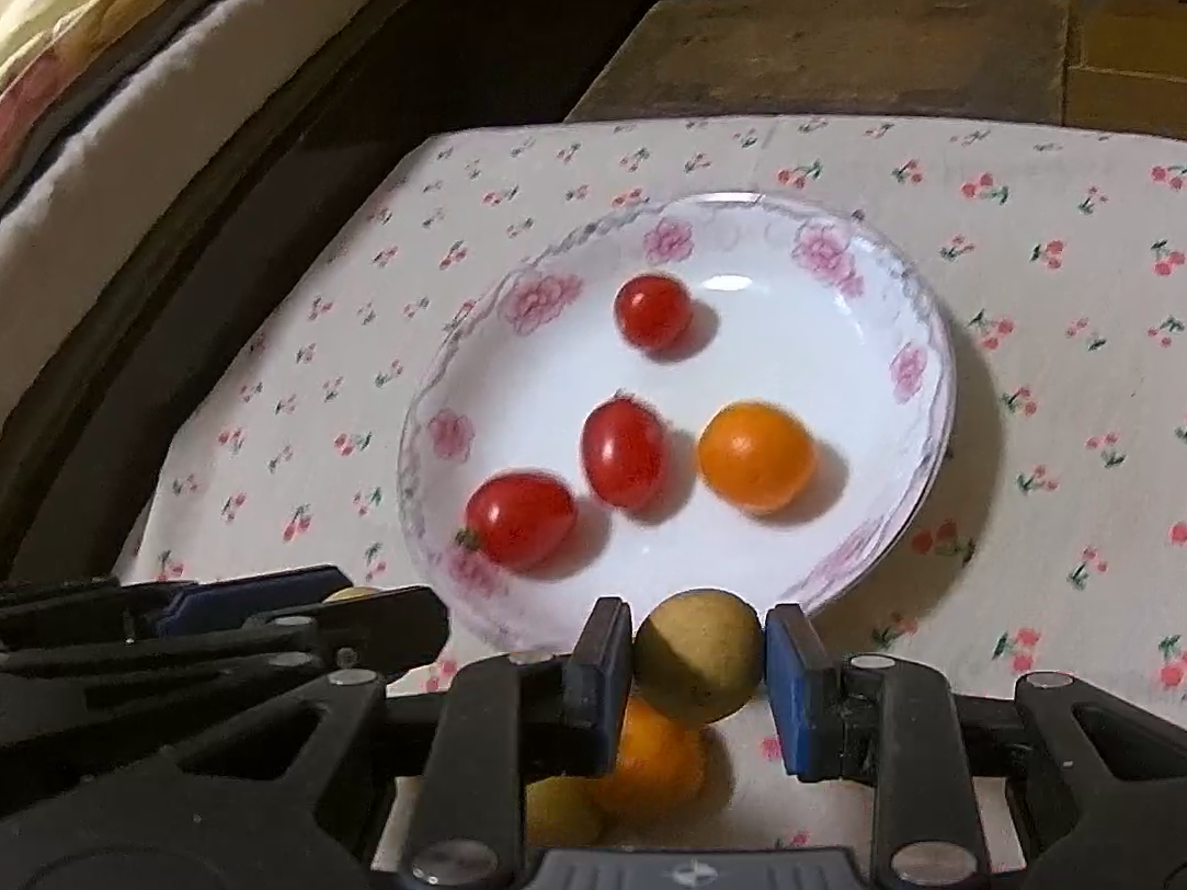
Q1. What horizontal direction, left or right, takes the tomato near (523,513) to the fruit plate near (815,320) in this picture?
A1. right

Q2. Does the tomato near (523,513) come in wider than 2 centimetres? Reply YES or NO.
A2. YES

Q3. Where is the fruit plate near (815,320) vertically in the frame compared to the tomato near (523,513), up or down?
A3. up

